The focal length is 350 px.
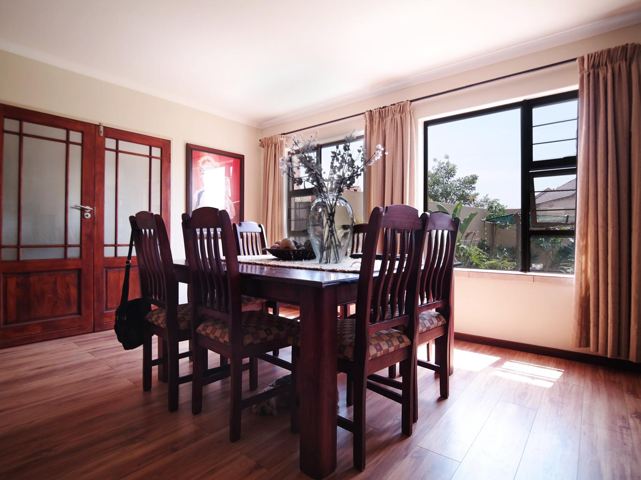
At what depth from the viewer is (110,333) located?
3443 millimetres

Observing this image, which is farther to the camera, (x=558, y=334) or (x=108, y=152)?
(x=108, y=152)

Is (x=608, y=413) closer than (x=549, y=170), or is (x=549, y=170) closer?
(x=608, y=413)

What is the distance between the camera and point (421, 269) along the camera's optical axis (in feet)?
5.53

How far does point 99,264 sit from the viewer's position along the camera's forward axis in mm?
3538

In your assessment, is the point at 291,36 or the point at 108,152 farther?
the point at 108,152

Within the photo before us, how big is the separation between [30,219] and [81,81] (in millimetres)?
1403

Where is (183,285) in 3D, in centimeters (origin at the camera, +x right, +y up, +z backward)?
(-173, -58, -443)

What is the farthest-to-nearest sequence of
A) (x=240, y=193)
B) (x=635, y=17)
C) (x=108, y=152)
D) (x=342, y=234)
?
(x=240, y=193) → (x=108, y=152) → (x=635, y=17) → (x=342, y=234)

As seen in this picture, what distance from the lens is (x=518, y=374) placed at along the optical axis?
2.40 m

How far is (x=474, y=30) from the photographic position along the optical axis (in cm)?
271

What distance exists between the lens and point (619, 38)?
2534 mm

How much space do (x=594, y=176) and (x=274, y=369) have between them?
272cm

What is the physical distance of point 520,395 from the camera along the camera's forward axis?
6.81ft

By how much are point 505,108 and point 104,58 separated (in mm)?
3701

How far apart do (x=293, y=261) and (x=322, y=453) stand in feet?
3.69

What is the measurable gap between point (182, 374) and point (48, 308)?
1.74 meters

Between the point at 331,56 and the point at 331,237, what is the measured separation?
1972 mm

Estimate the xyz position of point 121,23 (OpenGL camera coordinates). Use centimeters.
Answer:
(-151, 164, -267)

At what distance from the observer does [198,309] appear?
1.82m

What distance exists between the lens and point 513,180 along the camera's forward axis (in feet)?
10.4

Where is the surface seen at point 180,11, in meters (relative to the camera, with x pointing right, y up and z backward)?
(-1.00, 1.64, -2.51)

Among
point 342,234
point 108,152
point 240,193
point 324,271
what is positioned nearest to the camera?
point 324,271
